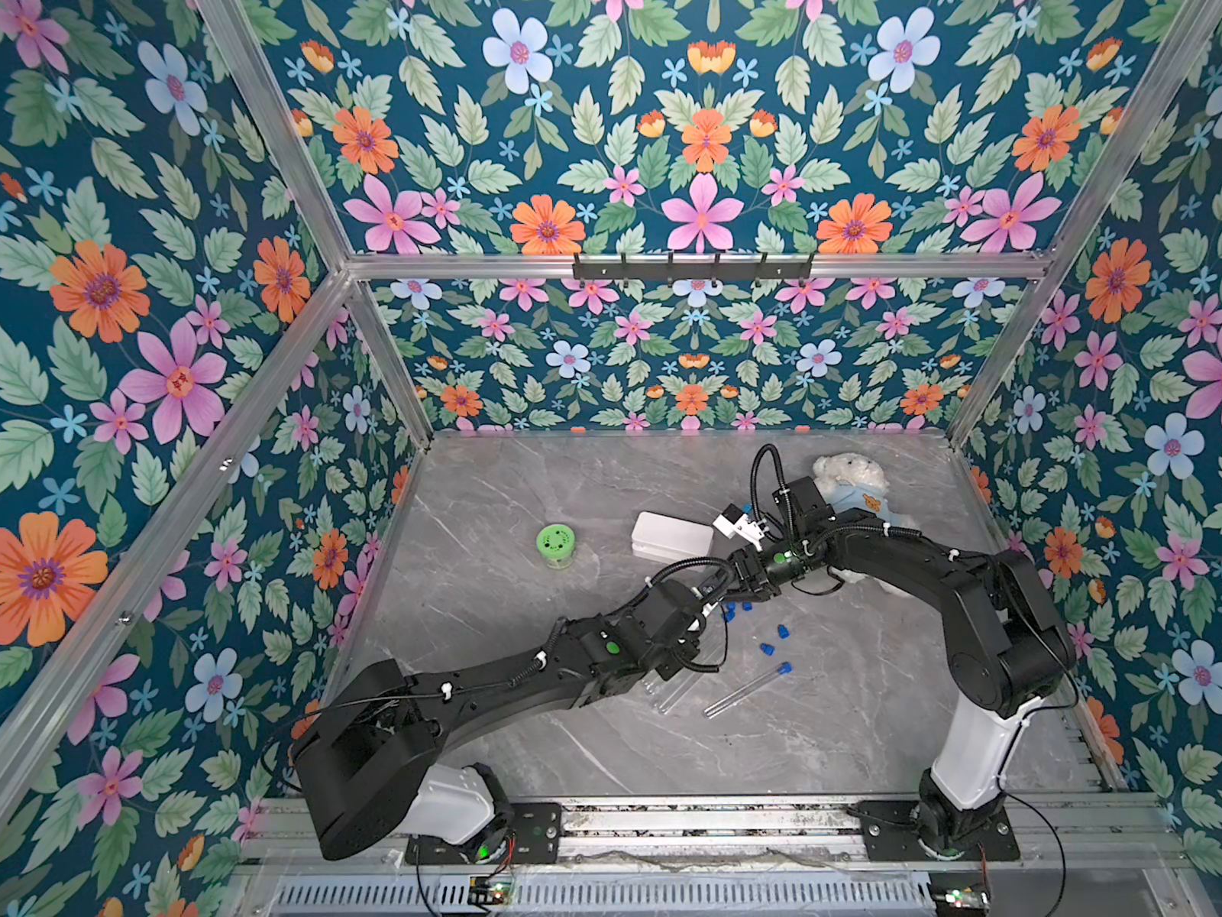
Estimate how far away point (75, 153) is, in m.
0.56
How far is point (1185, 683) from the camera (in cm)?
74.2
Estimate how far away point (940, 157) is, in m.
0.83
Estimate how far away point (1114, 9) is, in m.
0.70
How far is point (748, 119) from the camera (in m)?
0.79
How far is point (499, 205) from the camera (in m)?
0.88
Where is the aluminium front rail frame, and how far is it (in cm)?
(1162, 839), 75.9 cm
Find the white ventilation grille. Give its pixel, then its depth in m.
(728, 893), 0.714 m
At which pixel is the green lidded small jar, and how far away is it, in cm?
(555, 542), 99.3 cm
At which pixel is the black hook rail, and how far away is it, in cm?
(670, 268), 93.8 cm
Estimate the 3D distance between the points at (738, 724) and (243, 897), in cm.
68.6
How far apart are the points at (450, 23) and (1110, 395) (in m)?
1.06
